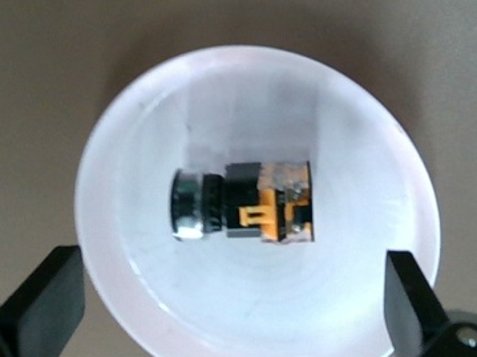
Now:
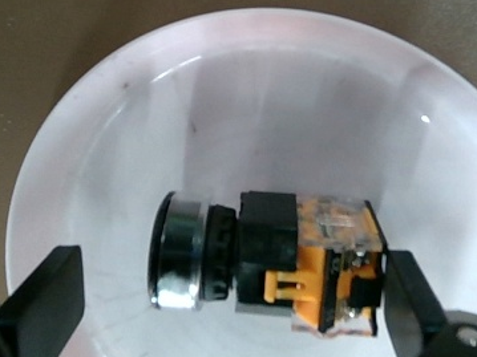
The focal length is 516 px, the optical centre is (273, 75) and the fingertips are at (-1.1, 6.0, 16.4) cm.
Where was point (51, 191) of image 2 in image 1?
[100, 179]
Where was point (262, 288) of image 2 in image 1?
[238, 218]
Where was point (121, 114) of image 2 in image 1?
[140, 124]
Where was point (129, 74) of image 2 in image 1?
[142, 97]
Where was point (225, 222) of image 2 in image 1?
[213, 182]
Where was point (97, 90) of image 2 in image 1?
[122, 110]
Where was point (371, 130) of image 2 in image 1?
[304, 115]
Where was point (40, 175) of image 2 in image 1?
[92, 170]
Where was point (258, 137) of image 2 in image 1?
[233, 127]
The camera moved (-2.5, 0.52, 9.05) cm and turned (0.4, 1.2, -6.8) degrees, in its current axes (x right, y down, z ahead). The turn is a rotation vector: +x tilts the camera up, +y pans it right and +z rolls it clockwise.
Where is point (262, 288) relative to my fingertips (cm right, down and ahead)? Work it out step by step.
Match in image 1: (238, 218)
Lens distortion: small
With the camera's turn undone = (238, 218) rotated by (-0.4, -1.2, 6.8) degrees = (210, 216)
Disparity in y = 216 − 288 = -72 px
Pixels from centre = 216 − 75 = 141 px
Depth = (focal length × move down − pixels from centre × move ahead) / disparity = (516 × 0.52 − 141 × 9.05) / (-72) = (268.32 − 1276.05) / (-72) = -1007.73 / (-72) = 14.0 cm
Right of the camera = (x − centre x) × depth / focal length = (262 − 273) × 14.0 / 516 = -0.3 cm
Down from the camera = (y − centre y) × depth / focal length = (288 − 75) × 14.0 / 516 = 5.8 cm
From the fingertips = (right, down, depth) − fingertips = (-0.3, 5.8, 14.0) − (-1.1, 6.0, 16.4) = (0.8, -0.2, -2.4) cm
Between the fingers? yes
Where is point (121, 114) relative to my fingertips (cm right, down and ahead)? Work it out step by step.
Match in image 1: (140, 124)
Lens distortion: small
With the camera's turn undone = (140, 124) rotated by (-0.4, -1.2, 6.8) degrees = (123, 111)
Disparity in y = 111 − 114 = -3 px, too small to triangulate
Estimated depth ≈ 18.2 cm
Right of the camera = (x − centre x) × depth / focal length = (121 − 273) × 18.2 / 516 = -5.4 cm
Down from the camera = (y − centre y) × depth / focal length = (114 − 75) × 18.2 / 516 = 1.4 cm
From the fingertips = (right, down, depth) − fingertips = (-5.4, 1.4, 18.2) − (-1.1, 6.0, 16.4) = (-4.3, -4.6, 1.8) cm
Between the fingers? no
